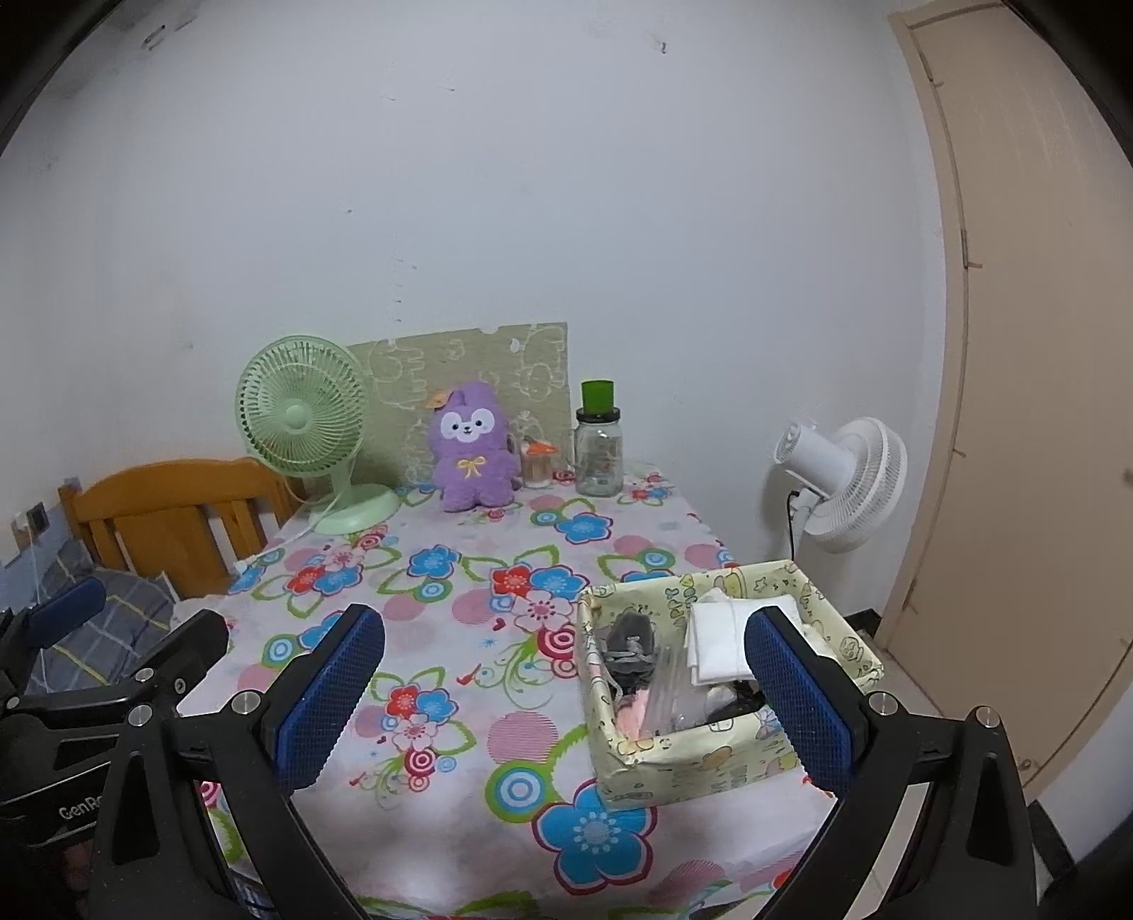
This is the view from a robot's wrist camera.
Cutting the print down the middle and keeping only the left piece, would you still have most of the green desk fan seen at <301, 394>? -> Yes.
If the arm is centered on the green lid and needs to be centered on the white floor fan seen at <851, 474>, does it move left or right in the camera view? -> Right.
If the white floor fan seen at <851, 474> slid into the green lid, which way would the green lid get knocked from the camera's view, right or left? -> Left.
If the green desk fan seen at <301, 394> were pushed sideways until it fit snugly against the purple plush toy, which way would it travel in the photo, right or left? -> Right.
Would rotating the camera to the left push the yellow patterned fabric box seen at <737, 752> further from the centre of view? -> Yes.
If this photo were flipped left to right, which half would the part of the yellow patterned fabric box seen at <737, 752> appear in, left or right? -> Left.
